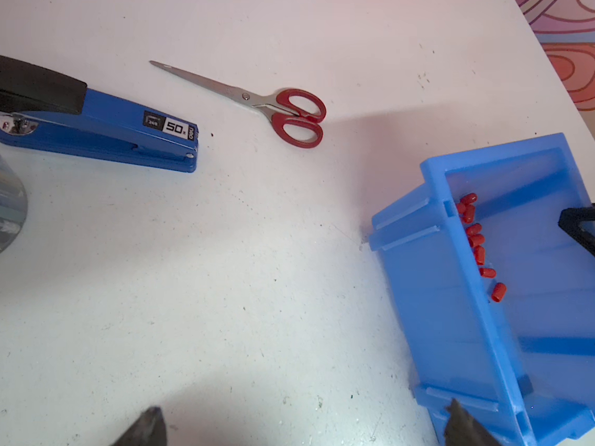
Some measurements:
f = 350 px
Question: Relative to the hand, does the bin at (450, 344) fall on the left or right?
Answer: Right

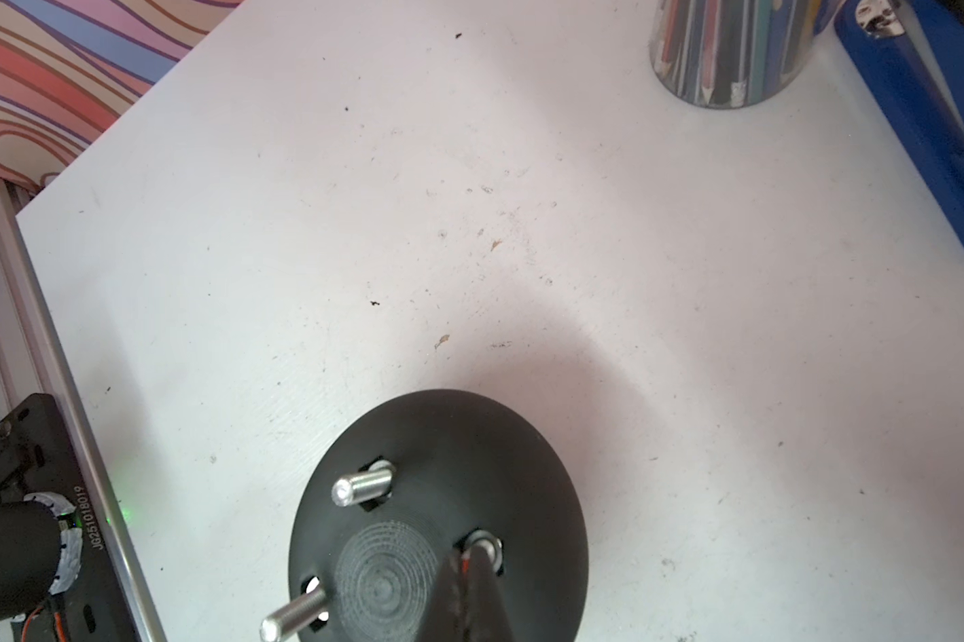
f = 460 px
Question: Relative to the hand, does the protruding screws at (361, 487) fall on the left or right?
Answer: Left

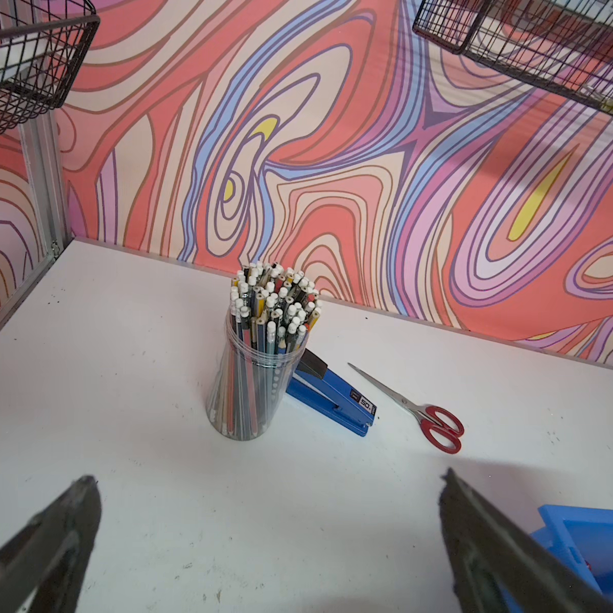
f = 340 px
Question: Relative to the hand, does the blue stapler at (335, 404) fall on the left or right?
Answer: Right

